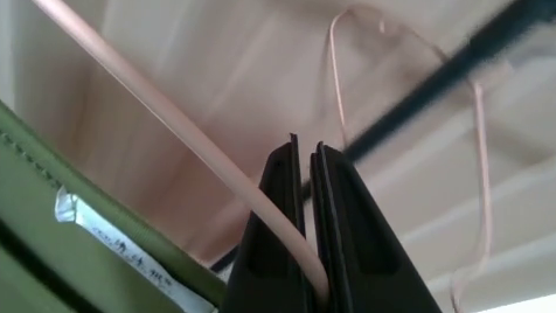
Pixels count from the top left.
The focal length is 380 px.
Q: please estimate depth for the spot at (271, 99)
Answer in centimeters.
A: 61.5 cm
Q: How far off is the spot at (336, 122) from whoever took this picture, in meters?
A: 0.650 m
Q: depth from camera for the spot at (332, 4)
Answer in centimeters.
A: 47.2 cm
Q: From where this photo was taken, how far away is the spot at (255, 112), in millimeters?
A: 644 mm
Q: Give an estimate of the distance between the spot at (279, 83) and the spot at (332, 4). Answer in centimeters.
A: 15.0 cm
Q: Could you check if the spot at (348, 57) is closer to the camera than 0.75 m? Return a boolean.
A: true
